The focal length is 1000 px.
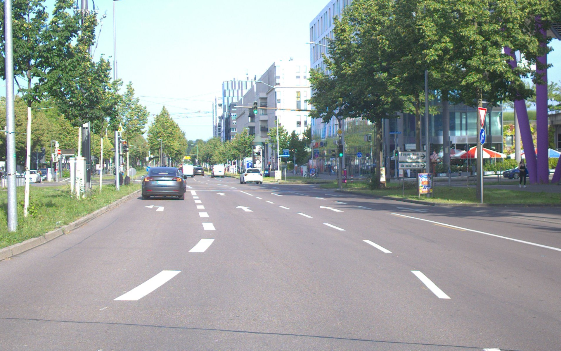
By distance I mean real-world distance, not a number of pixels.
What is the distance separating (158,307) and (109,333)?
1.56m

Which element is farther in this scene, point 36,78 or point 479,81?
point 479,81

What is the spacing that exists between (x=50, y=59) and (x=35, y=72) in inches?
24.6

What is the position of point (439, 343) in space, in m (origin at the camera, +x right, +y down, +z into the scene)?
(1.30, 1.37, 8.08)

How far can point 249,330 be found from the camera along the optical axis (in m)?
8.65

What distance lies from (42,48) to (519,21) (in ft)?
63.9

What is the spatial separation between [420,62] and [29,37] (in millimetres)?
20900

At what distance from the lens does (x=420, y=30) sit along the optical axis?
39.3 meters

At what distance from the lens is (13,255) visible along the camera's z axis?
14602 mm

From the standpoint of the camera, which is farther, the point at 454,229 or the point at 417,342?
the point at 454,229

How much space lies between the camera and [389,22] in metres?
48.7

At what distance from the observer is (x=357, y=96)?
58.9 metres

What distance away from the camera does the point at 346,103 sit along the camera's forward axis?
59111 millimetres

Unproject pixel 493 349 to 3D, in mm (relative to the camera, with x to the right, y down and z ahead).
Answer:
(1664, 1368, 7768)

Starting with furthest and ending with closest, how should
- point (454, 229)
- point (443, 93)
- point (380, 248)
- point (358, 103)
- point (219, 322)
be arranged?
point (358, 103) → point (443, 93) → point (454, 229) → point (380, 248) → point (219, 322)

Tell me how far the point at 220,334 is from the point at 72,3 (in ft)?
55.9

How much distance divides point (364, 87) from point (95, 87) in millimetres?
24936

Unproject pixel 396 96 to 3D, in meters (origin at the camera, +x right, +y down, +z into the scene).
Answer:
(6.87, -4.36, 58.59)

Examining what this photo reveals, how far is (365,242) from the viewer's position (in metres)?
18.7

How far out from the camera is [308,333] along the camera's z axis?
8.46m

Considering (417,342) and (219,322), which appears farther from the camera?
(219,322)

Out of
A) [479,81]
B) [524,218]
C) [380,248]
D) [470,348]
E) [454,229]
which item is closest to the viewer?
[470,348]

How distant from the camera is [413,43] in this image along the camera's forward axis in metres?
40.5
